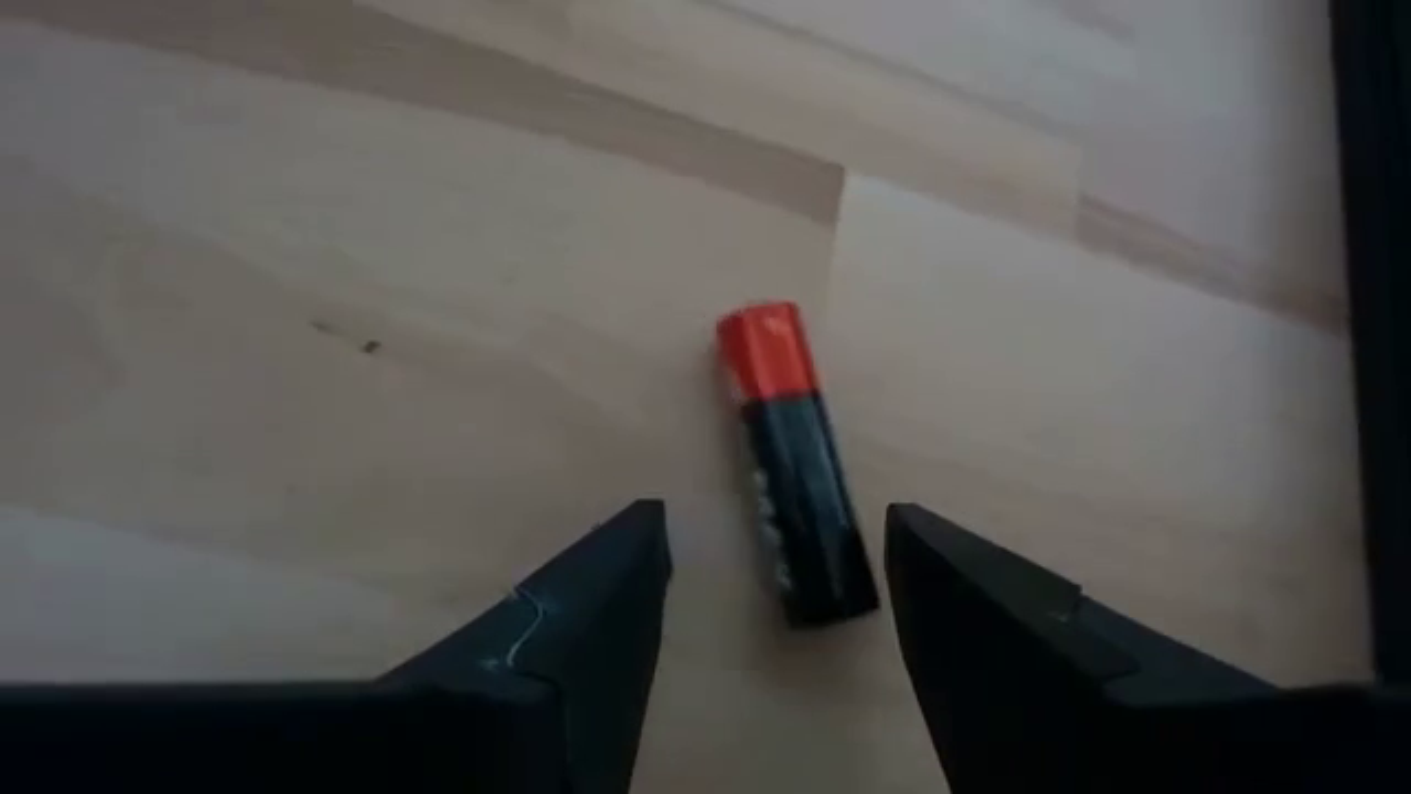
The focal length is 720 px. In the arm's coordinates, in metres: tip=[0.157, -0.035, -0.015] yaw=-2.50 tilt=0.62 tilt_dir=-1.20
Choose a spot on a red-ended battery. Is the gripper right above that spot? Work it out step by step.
Red-ended battery: pixel (805, 506)
Where the gripper would land: (780, 522)
Gap right in the image ≈ 0.003 m
Gap up in the image ≈ 0.002 m
Image right, in the arm's axes = (cos(yaw), sin(yaw)) = (cos(-2.50), sin(-2.50)) = (-0.801, -0.598)
Image up, in the arm's axes = (-sin(yaw), cos(yaw)) = (0.598, -0.801)
Move = gap right × image right + gap up × image up = 0.003 × (-0.801, -0.598) + 0.002 × (0.598, -0.801) = (-0.001, -0.003) m
Target = tip + move = (0.157, -0.035) + (-0.001, -0.003) = (0.156, -0.038) m
Distance to move = √((-0.001)² + (-0.003)²) = 0.003 m
Lined up (within 0.02 m)? 0.003 < 0.02, so yes
